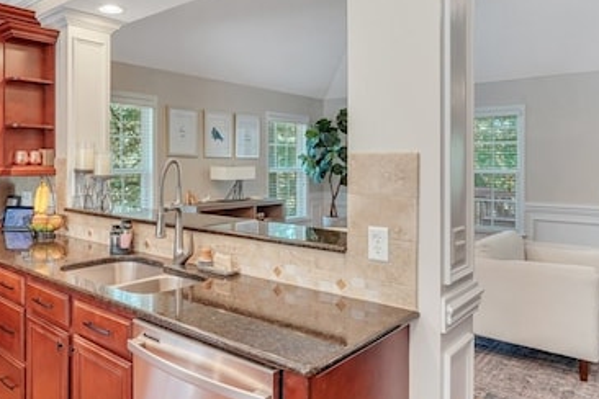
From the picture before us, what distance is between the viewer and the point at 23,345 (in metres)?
2.35

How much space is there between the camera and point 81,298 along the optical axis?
2.02m

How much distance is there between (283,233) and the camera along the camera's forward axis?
2.34m

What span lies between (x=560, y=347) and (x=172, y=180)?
3.76 metres

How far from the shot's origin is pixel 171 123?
5.44 meters

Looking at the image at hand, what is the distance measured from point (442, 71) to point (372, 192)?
484mm

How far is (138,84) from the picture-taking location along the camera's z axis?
506 centimetres

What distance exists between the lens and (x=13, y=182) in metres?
3.70

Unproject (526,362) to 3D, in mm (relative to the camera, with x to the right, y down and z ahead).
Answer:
(1560, 1137, 3856)

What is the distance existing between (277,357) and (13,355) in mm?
1795

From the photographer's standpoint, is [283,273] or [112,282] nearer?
[283,273]

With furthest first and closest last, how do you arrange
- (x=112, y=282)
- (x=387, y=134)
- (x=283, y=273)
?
(x=112, y=282) > (x=283, y=273) > (x=387, y=134)

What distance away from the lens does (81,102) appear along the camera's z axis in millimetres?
3355

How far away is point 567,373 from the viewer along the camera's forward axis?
3674 mm

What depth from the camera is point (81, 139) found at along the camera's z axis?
336 cm

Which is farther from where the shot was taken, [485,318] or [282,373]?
[485,318]

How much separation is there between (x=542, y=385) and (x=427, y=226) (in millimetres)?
2278

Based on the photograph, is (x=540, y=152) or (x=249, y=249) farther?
(x=540, y=152)

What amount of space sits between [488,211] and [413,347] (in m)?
5.45

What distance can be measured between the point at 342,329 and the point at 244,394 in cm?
38

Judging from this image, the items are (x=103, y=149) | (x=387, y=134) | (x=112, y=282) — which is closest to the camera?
(x=387, y=134)

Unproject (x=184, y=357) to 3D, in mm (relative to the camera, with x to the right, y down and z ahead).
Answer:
(-383, 513, 1600)

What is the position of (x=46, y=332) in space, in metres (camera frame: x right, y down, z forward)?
(-1.18, 0.62, 2.18)
